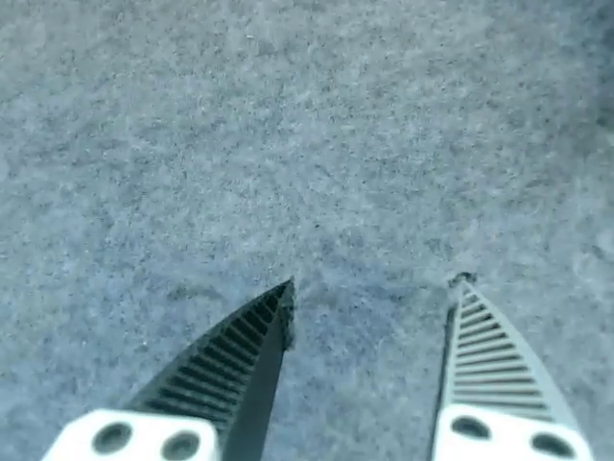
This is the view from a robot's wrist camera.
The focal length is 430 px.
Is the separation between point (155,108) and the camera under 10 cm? No.
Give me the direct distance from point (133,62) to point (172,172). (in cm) 5.9 cm.
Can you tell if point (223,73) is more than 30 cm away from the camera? No.
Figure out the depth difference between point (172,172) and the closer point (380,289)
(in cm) 2.9 cm.
